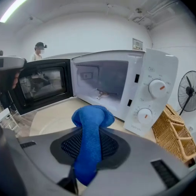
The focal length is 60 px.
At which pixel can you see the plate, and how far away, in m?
[49, 123], 0.179 m

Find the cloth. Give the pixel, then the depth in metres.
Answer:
(92, 130), 0.092 metres

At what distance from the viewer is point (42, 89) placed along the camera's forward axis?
220 mm

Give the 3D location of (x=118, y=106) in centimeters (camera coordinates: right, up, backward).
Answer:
(9.2, -3.7, -25.9)

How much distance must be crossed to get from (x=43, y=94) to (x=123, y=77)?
511 mm

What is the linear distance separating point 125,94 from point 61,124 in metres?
0.264

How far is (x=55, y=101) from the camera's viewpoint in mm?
283

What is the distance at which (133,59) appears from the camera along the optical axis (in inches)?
5.23

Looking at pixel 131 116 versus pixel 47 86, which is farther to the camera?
pixel 47 86

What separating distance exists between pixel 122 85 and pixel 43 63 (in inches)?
18.94

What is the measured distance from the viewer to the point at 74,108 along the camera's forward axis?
289mm

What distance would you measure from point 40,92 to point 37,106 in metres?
0.083

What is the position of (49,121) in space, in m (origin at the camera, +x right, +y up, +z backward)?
(-0.203, -0.103, -0.187)

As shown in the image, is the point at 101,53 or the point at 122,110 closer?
the point at 101,53

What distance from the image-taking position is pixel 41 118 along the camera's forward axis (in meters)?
0.189

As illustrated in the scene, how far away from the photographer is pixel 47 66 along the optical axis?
0.193 metres

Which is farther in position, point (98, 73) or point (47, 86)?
point (98, 73)

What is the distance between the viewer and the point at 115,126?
0.708 feet

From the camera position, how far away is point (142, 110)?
0.443 feet
